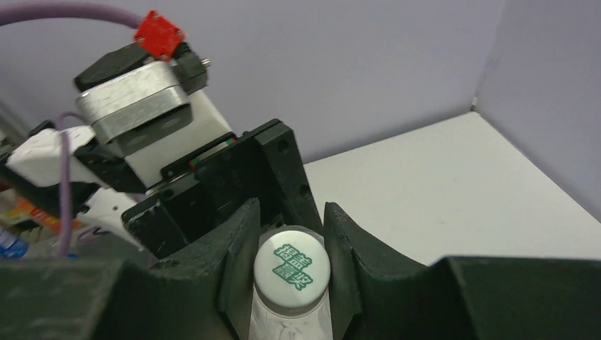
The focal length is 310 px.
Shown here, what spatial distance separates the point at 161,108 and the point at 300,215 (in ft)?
0.330

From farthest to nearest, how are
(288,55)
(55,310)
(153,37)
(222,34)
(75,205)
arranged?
1. (288,55)
2. (222,34)
3. (75,205)
4. (153,37)
5. (55,310)

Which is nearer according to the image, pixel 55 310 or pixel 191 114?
pixel 55 310

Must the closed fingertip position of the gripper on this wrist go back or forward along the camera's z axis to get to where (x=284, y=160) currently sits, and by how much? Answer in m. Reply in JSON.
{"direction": "forward", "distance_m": 0.035}

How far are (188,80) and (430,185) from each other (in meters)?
0.704

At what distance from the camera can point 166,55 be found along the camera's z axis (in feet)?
0.479

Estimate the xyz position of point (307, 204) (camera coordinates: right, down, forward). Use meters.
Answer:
(0.006, 0.022, 0.194)

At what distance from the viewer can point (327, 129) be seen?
0.798 metres

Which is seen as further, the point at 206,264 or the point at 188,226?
the point at 188,226

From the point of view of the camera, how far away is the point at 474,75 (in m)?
0.806

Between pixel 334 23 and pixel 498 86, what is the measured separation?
0.476 m

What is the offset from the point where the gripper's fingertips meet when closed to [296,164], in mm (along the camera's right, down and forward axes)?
(2, -21, 40)

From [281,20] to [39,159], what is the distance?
43.8cm

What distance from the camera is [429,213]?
69.0cm

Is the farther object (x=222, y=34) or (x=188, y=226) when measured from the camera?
(x=222, y=34)

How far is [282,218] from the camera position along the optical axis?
214 millimetres

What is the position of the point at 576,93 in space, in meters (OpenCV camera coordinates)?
(0.543, -0.150, 0.593)

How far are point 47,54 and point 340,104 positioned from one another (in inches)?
22.73

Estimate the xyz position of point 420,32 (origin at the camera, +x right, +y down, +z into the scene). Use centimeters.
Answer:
(26.9, -30.3, 67.1)

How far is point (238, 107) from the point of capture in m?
0.677

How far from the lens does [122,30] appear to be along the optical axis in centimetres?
51.0

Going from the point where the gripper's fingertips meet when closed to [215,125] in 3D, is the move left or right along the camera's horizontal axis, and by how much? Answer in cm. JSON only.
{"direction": "left", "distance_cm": 4.7}

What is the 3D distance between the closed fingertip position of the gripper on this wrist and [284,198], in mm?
41

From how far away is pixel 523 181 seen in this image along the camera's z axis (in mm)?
705

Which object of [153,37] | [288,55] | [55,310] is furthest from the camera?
[288,55]

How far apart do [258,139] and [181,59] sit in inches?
2.30

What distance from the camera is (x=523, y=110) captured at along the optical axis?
2.371 feet
